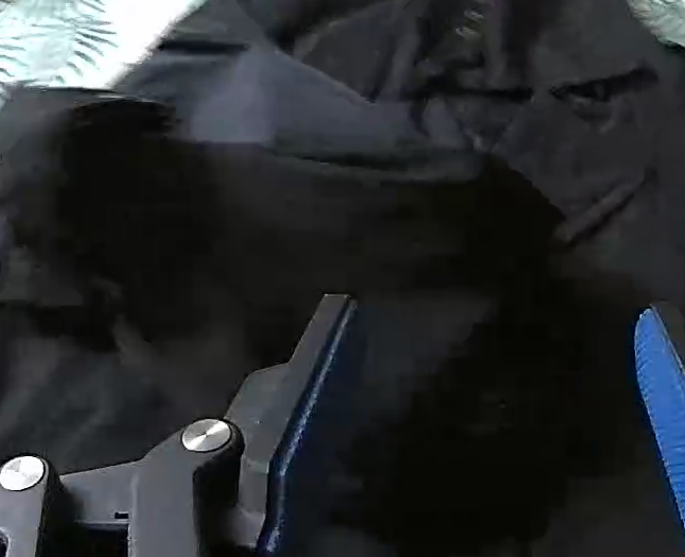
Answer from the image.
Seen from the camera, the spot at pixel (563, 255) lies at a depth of 11.3 in.
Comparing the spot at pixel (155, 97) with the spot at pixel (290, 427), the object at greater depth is the spot at pixel (155, 97).
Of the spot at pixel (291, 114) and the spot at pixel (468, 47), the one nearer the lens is the spot at pixel (291, 114).
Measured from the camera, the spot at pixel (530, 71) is 14.2 in away.
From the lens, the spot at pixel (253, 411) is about 3.6 in away.
